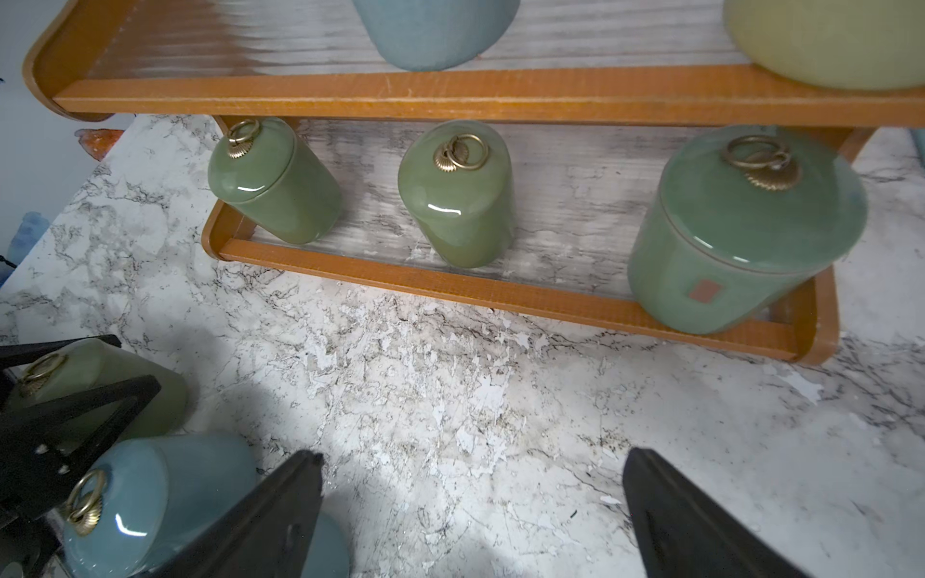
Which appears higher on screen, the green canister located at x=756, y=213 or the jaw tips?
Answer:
The green canister located at x=756, y=213 is higher in the picture.
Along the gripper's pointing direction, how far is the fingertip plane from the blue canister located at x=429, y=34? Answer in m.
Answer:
0.098m or so.
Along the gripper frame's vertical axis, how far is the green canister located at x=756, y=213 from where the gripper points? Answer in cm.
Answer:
The up/down offset of the green canister located at x=756, y=213 from the tool axis, in the tool frame, is 5.2cm up.
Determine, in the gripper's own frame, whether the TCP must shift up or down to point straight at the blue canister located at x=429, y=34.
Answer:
In the end effector's frame, pointing straight at the blue canister located at x=429, y=34 requires the gripper to move up.
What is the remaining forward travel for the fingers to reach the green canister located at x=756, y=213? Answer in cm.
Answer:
7.6cm.
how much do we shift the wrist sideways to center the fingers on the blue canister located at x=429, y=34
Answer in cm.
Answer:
Just about 1.6cm to the left.
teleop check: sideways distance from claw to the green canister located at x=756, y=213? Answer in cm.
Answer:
12.4cm to the right to line up with the green canister located at x=756, y=213.
